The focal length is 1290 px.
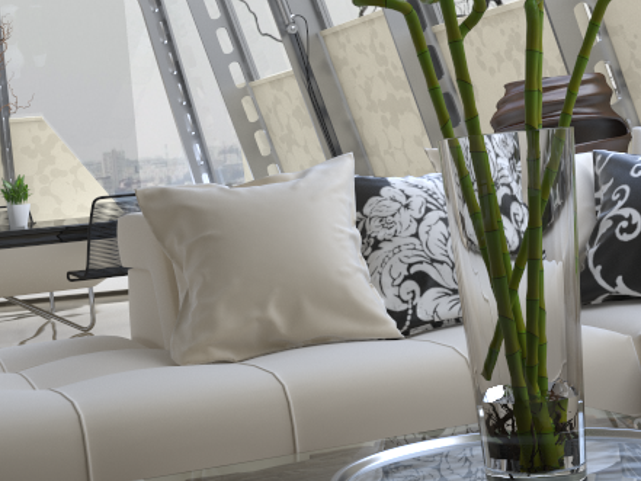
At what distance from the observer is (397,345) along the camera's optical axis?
3139 millimetres

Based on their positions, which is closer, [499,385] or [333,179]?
[499,385]

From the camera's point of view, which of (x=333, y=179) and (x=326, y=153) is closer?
(x=333, y=179)

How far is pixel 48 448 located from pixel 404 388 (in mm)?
813

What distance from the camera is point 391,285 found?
11.1 ft

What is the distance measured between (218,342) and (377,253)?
513 mm

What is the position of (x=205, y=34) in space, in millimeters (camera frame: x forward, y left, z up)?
(10286, 926, 1663)

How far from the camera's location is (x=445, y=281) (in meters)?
3.37

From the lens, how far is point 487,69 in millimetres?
7244

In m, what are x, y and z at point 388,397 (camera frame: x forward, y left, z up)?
(2.91, -0.15, -0.35)

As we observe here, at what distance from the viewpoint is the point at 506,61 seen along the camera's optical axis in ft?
23.1

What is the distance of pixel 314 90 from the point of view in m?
9.00

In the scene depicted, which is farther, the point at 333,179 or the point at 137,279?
the point at 137,279

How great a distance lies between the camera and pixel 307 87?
898 centimetres

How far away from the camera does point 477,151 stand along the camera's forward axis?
1868 millimetres

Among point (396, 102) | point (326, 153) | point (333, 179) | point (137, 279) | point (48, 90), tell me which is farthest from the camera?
point (48, 90)

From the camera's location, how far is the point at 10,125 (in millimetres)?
11772

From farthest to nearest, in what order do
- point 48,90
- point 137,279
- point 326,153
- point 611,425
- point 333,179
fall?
point 48,90, point 326,153, point 137,279, point 333,179, point 611,425

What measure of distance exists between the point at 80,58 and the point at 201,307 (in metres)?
8.96

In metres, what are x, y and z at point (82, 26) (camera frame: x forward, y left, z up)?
(11.68, 2.19, 1.97)

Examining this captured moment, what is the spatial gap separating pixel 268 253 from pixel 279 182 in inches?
12.4

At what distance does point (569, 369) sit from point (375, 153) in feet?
23.1

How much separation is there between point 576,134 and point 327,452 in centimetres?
365
